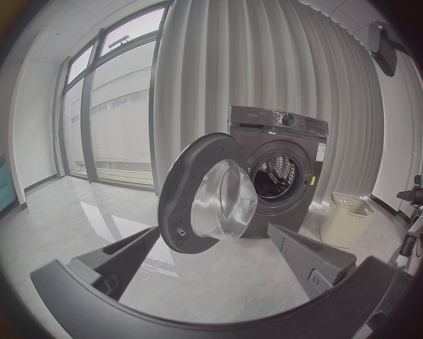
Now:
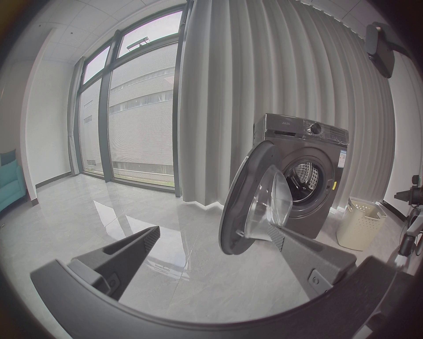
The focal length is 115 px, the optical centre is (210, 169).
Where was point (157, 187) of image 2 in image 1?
[138, 186]
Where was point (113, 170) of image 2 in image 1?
[97, 170]
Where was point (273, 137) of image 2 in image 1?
[238, 130]
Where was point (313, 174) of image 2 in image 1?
[291, 169]
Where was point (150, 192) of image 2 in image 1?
[132, 191]
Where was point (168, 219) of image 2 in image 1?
[146, 217]
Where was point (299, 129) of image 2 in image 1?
[268, 120]
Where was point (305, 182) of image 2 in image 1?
[284, 177]
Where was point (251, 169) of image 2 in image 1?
[187, 163]
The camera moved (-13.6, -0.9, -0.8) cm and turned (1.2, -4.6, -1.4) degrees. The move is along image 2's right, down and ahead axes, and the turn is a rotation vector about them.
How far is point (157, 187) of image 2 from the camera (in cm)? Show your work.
In image 1: (138, 186)
Lens distortion: too large to triangulate
Depth by eye ≈ 147.6 cm
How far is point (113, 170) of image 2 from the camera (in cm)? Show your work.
In image 1: (97, 170)
Lens distortion: too large to triangulate
Depth by eye ≈ 167.8 cm
